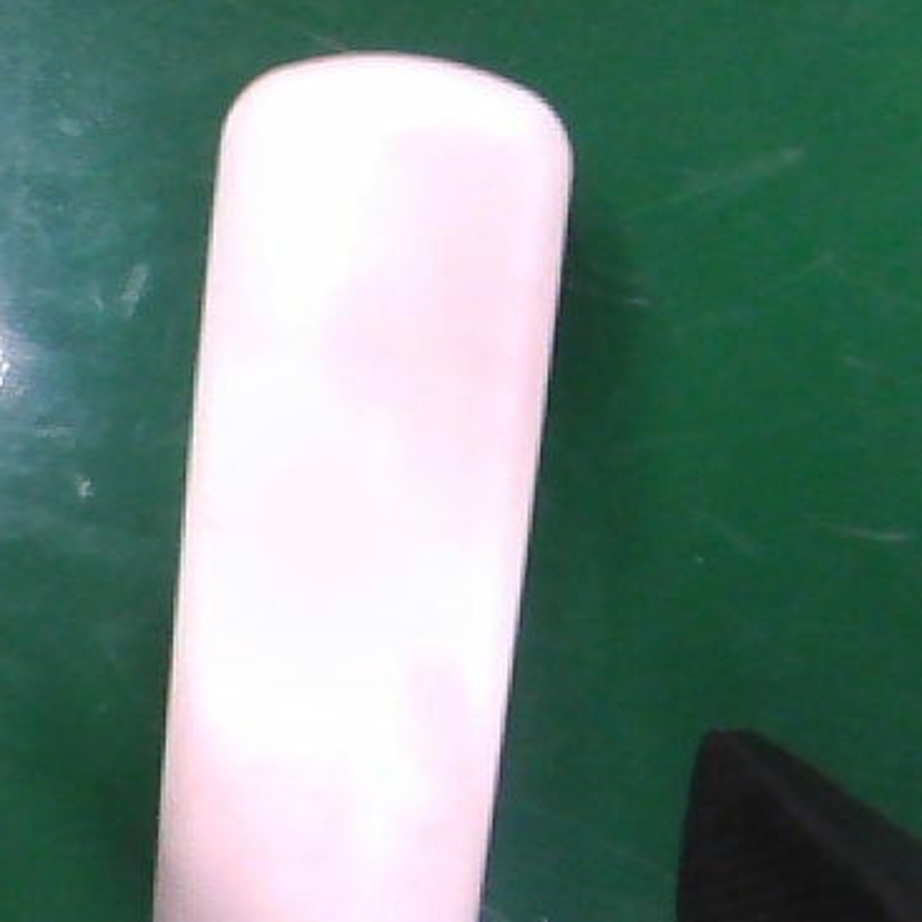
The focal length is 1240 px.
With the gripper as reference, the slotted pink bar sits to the right.
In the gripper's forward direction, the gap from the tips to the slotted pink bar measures 3.4 centimeters.
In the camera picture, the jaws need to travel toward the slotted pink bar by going up.
